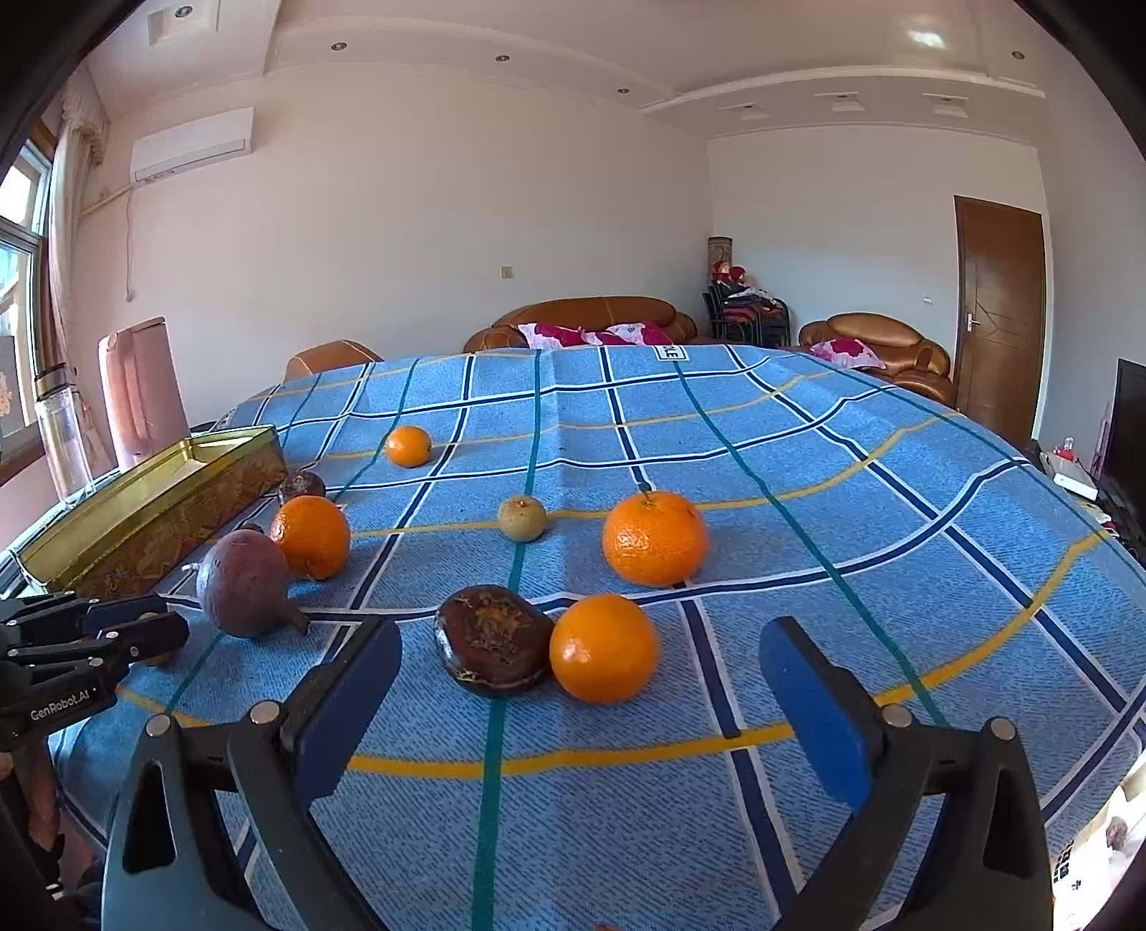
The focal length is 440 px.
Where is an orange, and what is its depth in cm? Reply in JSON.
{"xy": [604, 649], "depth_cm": 12.8}
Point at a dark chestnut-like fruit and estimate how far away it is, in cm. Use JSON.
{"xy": [491, 639], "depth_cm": 13.5}
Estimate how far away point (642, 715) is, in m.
0.130
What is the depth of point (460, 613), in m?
0.140
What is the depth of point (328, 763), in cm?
6.2
